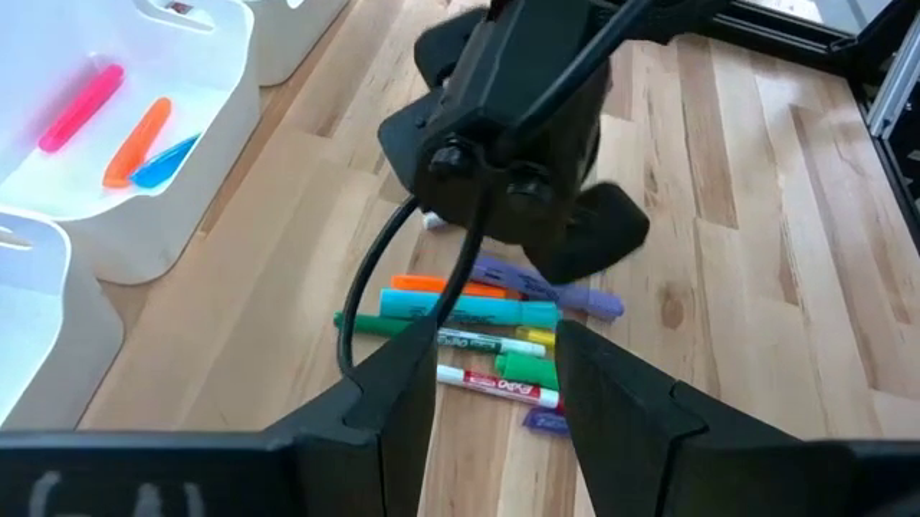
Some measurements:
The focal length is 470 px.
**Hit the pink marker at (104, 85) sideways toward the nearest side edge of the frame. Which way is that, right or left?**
left

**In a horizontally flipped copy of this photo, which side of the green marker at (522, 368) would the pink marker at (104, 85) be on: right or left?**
right

